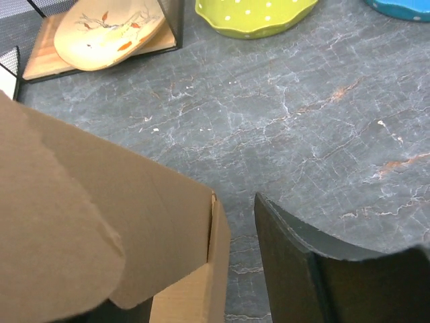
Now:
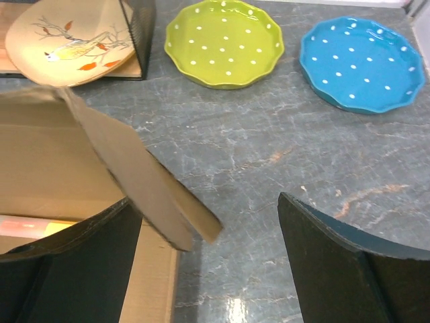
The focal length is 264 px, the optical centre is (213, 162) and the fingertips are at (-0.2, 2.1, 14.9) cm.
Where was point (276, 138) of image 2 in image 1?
[335, 74]
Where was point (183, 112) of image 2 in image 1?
[223, 69]
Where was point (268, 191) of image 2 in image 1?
[334, 133]
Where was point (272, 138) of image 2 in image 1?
[330, 75]
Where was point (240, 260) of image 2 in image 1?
[311, 216]
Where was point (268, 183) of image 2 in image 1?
[333, 124]
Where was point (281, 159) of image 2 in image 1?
[345, 96]
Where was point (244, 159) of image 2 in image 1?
[300, 104]
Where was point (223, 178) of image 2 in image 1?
[277, 128]
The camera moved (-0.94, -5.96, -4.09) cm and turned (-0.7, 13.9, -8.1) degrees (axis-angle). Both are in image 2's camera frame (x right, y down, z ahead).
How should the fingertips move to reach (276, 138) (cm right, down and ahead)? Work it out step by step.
In image 1: (335, 74)
Lens distortion: small
Without the rotation = (335, 74) rotated by (0.7, -13.9, 8.1) degrees = (275, 90)
Shift in y = 90 − 138 = -48 px
Pixels from centre = 90 − 162 = -72 px
Depth = (focal length × move down − pixels from centre × move ahead) ÷ shift = (264 × (-5.96) − (-72) × (-4.09)) ÷ (-48) = (-1573.44 − 294.48) ÷ (-48) = -1867.92 ÷ (-48) = 38.9 cm
Right of the camera = (x − centre x) × depth ÷ focal length = (276 − 213) × 38.9 ÷ 264 = 9.3 cm
Down from the camera = (y − centre y) × depth ÷ focal length = (138 − 162) × 38.9 ÷ 264 = -3.5 cm
Offset = (right, down, depth) − fingertips = (9.3, -3.5, 38.9) − (-0.2, 2.1, 14.9) = (9.5, -5.6, 24.0) cm
Between the fingers? no
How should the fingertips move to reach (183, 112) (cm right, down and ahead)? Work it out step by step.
In image 1: (223, 69)
Lens distortion: small
Without the rotation = (223, 69) rotated by (0.7, -13.9, 8.1) degrees = (172, 62)
Shift in y = 62 − 112 = -50 px
Pixels from centre = 62 − 162 = -100 px
Depth = (focal length × move down − pixels from centre × move ahead) ÷ shift = (264 × (-5.96) − (-100) × (-4.09)) ÷ (-50) = (-1573.44 − 409) ÷ (-50) = -1982.44 ÷ (-50) = 39.6 cm
Right of the camera = (x − centre x) × depth ÷ focal length = (183 − 213) × 39.6 ÷ 264 = -4.5 cm
Down from the camera = (y − centre y) × depth ÷ focal length = (112 − 162) × 39.6 ÷ 264 = -7.5 cm
Offset = (right, down, depth) − fingertips = (-4.5, -7.5, 39.6) − (-0.2, 2.1, 14.9) = (-4.3, -9.6, 24.7) cm
Between the fingers? no
